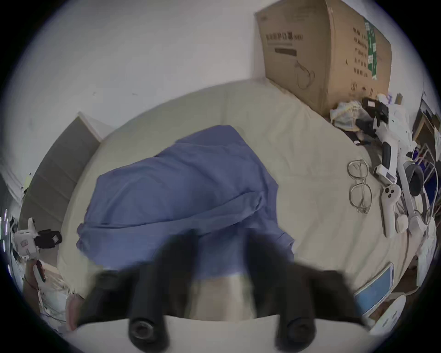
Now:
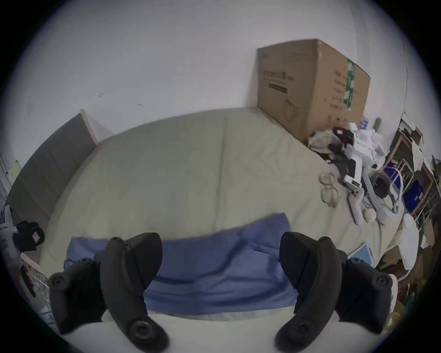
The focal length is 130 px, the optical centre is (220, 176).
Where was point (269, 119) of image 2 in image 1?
[280, 89]
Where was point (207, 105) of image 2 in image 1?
[206, 82]
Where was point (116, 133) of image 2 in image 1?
[117, 127]
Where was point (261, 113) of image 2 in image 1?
[269, 84]
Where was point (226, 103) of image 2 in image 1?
[229, 76]
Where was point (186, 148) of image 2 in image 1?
[178, 135]
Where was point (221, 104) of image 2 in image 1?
[223, 78]
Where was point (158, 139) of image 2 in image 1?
[152, 128]
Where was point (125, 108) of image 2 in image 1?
[121, 101]
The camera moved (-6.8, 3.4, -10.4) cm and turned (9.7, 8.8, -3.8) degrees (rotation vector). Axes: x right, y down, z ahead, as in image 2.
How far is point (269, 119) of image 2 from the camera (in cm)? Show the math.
In image 1: (280, 89)
Lens distortion: too large to triangulate
Depth ≈ 73.9 cm
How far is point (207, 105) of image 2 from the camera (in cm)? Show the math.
In image 1: (206, 82)
Lens distortion: too large to triangulate
Depth ≈ 90.0 cm
